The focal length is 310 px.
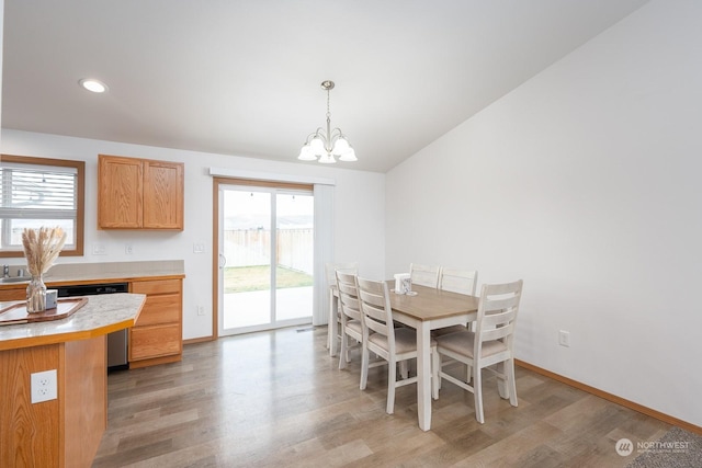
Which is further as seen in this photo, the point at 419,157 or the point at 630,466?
the point at 419,157

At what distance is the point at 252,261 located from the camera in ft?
13.3

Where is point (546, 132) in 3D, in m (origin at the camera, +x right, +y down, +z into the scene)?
(1.84, -0.96, 2.88)

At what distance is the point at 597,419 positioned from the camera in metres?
2.17

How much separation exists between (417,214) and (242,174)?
2403 mm

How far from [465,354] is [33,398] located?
236cm

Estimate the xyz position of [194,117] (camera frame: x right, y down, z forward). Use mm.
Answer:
(-1540, -1145, 3018)

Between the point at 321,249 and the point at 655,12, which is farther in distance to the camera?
the point at 321,249

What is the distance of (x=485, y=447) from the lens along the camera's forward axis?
6.16 ft

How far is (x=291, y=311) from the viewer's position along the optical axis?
432cm

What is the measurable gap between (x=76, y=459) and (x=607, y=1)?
4313 mm

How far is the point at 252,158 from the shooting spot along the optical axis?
3.96 m

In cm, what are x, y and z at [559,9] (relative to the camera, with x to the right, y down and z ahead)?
(153, -165, 225)

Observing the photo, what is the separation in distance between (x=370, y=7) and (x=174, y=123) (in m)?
2.18

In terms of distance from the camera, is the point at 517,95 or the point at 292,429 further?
the point at 517,95

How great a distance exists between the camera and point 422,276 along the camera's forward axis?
335 centimetres

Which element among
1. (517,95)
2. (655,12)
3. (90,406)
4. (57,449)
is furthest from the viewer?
(517,95)

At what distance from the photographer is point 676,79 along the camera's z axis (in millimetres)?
2135

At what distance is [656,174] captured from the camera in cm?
222

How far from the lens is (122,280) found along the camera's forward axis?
2857 mm

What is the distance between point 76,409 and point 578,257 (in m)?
3.56

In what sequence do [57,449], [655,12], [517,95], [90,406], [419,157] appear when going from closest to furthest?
[57,449] → [90,406] → [655,12] → [517,95] → [419,157]

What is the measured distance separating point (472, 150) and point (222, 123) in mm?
2773
